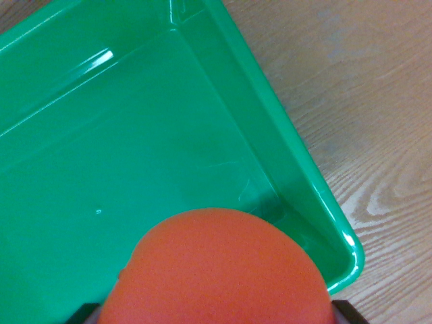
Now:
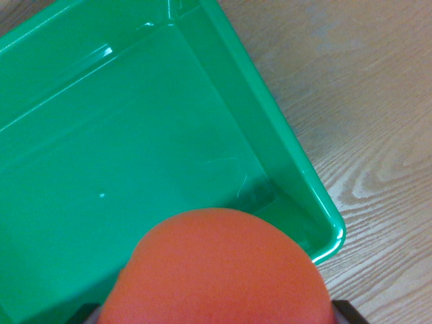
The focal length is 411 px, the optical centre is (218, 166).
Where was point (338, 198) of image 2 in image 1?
[352, 215]
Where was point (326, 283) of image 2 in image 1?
hidden
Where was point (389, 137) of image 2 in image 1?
[407, 150]
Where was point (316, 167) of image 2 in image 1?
[329, 182]
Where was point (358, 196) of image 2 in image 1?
[373, 213]
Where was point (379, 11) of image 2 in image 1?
[396, 15]
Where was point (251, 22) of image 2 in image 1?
[260, 27]
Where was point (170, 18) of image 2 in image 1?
[172, 23]
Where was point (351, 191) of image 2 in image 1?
[365, 207]
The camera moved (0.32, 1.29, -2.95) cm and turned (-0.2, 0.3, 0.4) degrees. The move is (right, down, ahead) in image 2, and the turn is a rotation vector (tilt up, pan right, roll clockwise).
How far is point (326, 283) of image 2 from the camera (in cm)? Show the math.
Match in image 1: hidden, so can't triangulate
Depth ≈ 49.2 cm
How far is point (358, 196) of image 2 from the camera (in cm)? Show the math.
Match in image 1: (373, 213)
Lens distortion: small
Without the rotation = (373, 213) rotated by (0.2, -0.3, -0.4) degrees = (371, 210)
Parallax in y = 210 - 196 = 14 px
Pixels from centre = 210 - 166 = 44 px
Depth = (focal length × move down - pixels from centre × move ahead) / parallax = (411 × 1.29 - 44 × (-2.95)) / 14 = (530.19 - (-129.8)) / 14 = 659.99 / 14 = 47.1 cm
